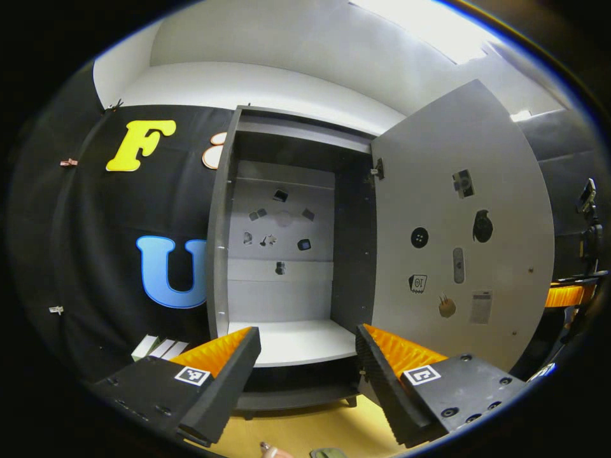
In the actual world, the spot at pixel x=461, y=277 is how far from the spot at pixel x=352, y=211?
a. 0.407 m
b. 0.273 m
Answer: a.
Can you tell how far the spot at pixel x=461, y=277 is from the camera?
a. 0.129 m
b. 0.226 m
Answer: b.
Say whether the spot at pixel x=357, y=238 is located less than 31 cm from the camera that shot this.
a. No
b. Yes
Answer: a.
